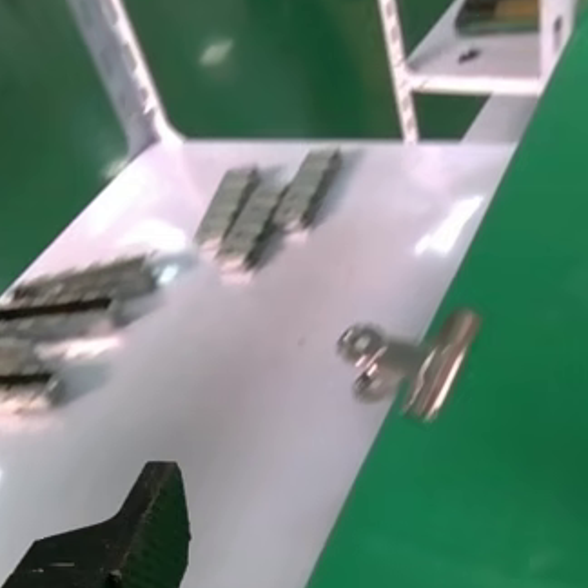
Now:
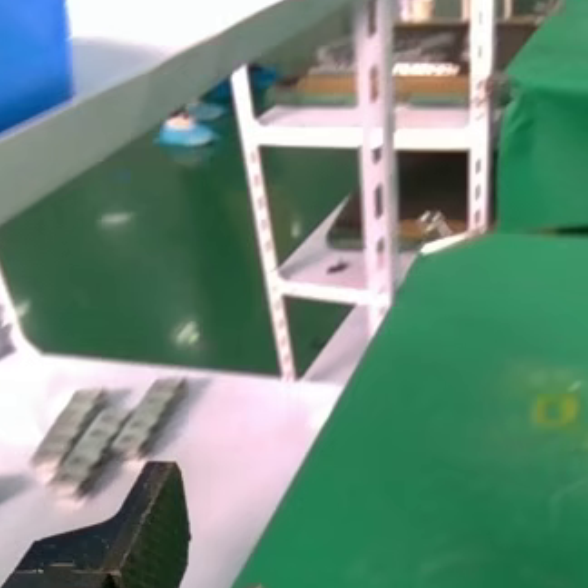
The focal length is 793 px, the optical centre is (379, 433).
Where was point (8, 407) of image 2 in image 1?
[163, 191]
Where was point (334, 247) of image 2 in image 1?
[464, 34]
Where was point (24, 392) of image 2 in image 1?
[176, 177]
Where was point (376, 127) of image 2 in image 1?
out of view
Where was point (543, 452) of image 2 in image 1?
out of view
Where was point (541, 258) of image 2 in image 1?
out of view
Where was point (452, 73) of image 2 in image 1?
out of view
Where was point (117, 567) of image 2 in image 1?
on the gripper
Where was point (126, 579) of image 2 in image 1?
on the gripper
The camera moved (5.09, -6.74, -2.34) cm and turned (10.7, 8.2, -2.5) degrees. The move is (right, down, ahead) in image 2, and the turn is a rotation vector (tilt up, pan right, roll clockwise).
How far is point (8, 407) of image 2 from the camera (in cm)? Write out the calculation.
In image 1: (163, 191)
Lens distortion: small
Without the rotation = (163, 191) rotated by (-10.7, -8.2, 2.5) degrees = (55, 327)
Parallax in y = 327 - 407 = -80 px
Pixels from centre = 327 - 433 = -106 px
Depth = (focal length × move down - pixels from centre × move ahead) / parallax = (793 × (-6.74) - (-106) × (-2.34)) / (-80) = (-5344.82 - 248.04) / (-80) = -5592.86 / (-80) = 69.9 cm
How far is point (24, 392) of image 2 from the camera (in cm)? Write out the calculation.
In image 1: (176, 177)
Lens distortion: small
Without the rotation = (176, 177) rotated by (-10.7, -8.2, 2.5) degrees = (70, 314)
Parallax in y = 314 - 392 = -78 px
Pixels from centre = 314 - 433 = -119 px
Depth = (focal length × move down - pixels from centre × move ahead) / parallax = (793 × (-6.74) - (-119) × (-2.34)) / (-78) = (-5344.82 - 278.46) / (-78) = -5623.28 / (-78) = 72.1 cm
